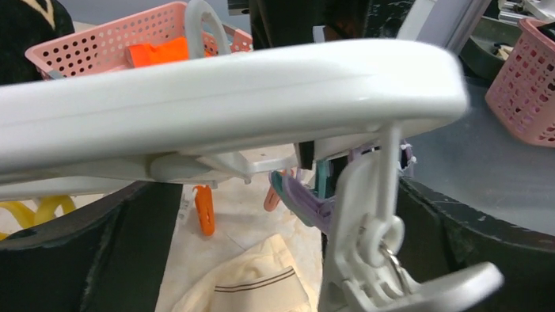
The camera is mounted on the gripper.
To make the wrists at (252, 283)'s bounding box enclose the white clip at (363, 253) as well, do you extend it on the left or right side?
right
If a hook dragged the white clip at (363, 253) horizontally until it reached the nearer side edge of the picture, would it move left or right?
right
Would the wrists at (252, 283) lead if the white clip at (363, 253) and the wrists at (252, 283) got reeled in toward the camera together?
no
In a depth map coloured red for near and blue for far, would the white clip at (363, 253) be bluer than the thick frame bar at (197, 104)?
yes
